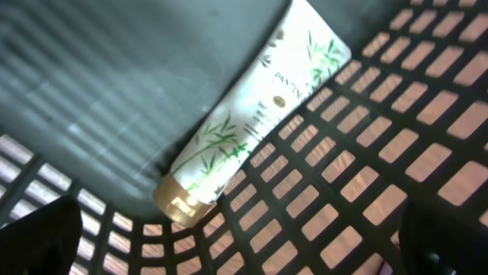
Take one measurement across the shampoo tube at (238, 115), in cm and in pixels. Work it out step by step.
True span ≈ 21.0 cm
Edges: (157, 203), (325, 23)
Apparent span = √((325 − 157)² + (203 − 23)²) = 246 px
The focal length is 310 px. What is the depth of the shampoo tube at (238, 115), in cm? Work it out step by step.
Distance = focal length × true span ÷ apparent span = 310 × 21.0 ÷ 246 = 26.5 cm
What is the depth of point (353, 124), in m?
0.242
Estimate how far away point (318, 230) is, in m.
0.202
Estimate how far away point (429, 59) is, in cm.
23.4
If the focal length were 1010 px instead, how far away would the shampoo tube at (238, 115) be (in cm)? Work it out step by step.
Distance = focal length × true span ÷ apparent span = 1010 × 21.0 ÷ 246 = 86.2 cm
